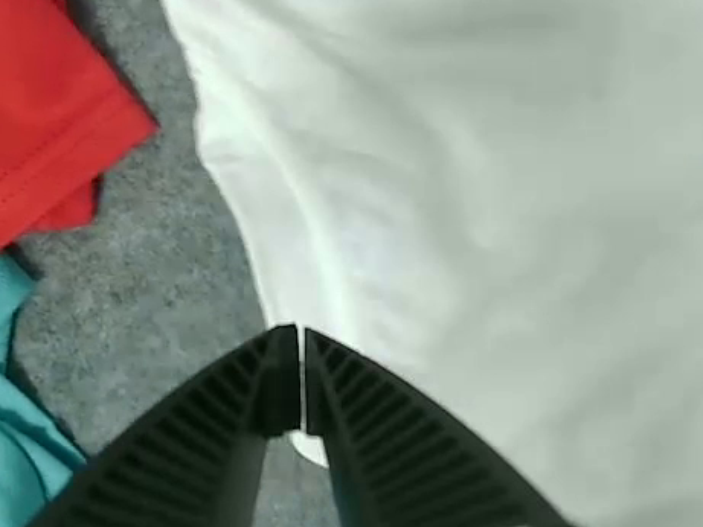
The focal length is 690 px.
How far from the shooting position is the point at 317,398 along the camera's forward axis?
121 millimetres

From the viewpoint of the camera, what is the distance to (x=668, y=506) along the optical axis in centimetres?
22.6

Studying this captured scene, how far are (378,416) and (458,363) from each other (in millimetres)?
118

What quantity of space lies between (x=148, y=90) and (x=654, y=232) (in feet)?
0.53

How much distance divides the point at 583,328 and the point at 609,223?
3.4 centimetres

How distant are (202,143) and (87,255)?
5.1 centimetres

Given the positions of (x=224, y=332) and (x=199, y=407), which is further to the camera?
(x=224, y=332)

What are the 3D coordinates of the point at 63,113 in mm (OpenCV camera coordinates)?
(-83, -43, 197)

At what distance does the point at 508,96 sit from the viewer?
207mm

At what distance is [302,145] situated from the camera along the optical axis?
0.21 meters

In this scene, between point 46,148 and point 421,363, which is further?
point 421,363

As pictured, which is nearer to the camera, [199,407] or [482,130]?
[199,407]

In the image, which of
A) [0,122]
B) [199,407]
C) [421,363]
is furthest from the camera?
[421,363]

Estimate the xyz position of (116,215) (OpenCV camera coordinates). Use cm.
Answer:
(-7.4, -1.5, 21.6)

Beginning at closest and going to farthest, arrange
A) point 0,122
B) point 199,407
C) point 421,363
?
point 199,407, point 0,122, point 421,363

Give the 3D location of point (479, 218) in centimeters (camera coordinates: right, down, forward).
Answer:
(4.0, -1.4, 21.4)

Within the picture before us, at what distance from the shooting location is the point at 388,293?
218mm

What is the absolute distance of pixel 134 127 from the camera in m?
0.20

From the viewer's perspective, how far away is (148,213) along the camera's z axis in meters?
0.22

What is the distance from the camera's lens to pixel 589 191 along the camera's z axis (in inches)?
8.31

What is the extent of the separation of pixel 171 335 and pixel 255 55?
0.304 feet

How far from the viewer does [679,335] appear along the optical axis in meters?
0.22

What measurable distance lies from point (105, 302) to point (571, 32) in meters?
0.17
